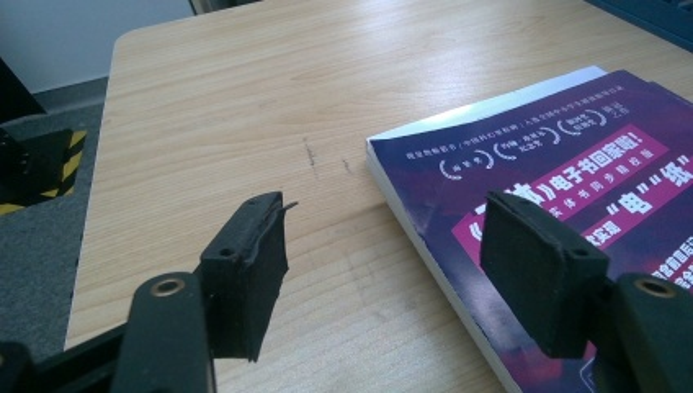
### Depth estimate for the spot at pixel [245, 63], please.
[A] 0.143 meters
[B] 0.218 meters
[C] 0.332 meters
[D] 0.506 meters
C

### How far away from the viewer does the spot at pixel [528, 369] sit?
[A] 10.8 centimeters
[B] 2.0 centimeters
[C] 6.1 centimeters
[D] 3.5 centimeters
A

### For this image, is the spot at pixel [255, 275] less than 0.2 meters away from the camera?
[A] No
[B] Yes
B

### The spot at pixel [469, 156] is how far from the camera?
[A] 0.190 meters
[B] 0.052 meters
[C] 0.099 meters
A

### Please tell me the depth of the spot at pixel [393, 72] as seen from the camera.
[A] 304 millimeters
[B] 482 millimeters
A

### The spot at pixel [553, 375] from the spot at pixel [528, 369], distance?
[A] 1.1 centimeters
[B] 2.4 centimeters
A

